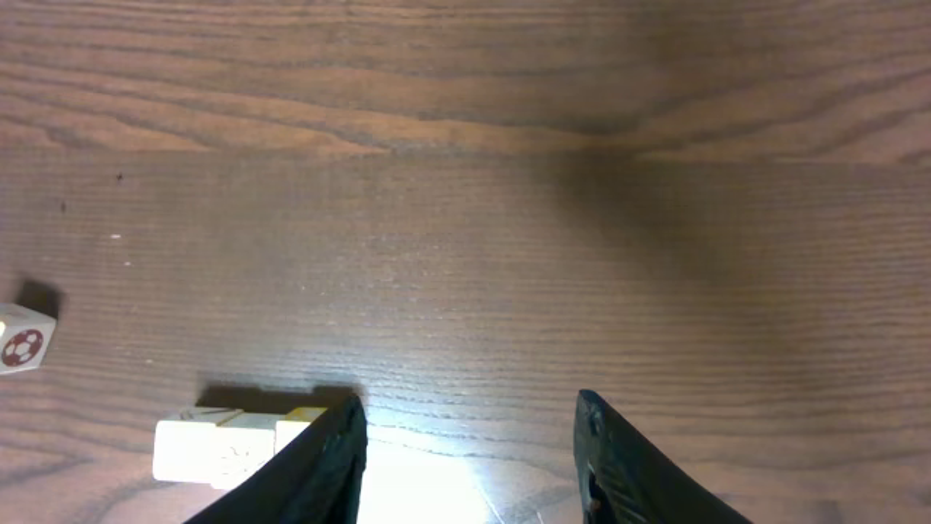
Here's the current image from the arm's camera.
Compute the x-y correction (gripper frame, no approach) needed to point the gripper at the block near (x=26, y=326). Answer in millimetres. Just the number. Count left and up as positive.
237, -68

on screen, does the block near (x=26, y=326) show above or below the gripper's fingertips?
above

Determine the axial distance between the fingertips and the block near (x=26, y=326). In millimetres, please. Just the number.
143

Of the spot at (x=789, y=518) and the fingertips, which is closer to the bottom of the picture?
the spot at (x=789, y=518)

